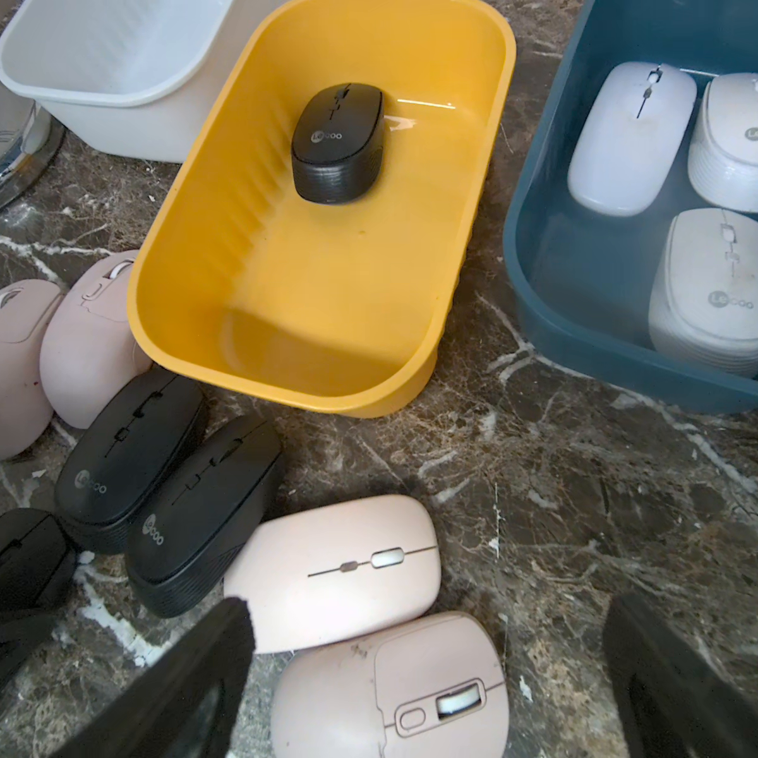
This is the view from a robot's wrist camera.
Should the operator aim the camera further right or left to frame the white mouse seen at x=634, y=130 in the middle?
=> right
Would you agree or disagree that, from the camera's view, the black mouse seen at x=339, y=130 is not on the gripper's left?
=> disagree
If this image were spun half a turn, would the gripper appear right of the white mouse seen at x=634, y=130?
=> yes
